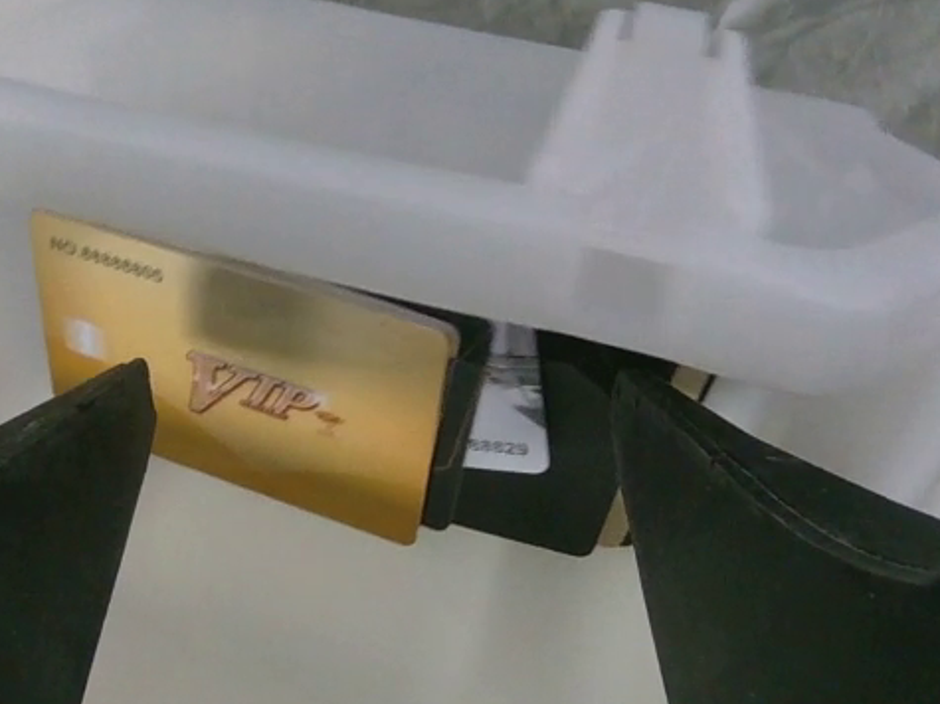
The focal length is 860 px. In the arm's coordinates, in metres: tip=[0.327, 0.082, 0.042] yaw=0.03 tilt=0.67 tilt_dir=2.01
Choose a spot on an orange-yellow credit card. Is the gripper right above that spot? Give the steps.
Orange-yellow credit card: pixel (299, 370)
Going straight down, the gripper lands at: (378, 386)
Gap right in the image ~ -0.015 m
Gap up in the image ~ 0.001 m
Image right, in the arm's axes = (cos(yaw), sin(yaw)) = (cos(0.03), sin(0.03)) = (1.000, 0.030)
Image up, in the arm's axes = (-sin(yaw), cos(yaw)) = (-0.030, 1.000)
Move = gap right * image right + gap up * image up = -0.015 * (1.000, 0.030) + 0.001 * (-0.030, 1.000) = (-0.015, 0.001) m
Target = tip + move = (0.327, 0.082) + (-0.015, 0.001) = (0.312, 0.083) m
Distance to move = sqrt((-0.015)**2 + 0.001**2) = 0.015 m
Lined up (within 0.02 m)? 0.015 < 0.02, so yes
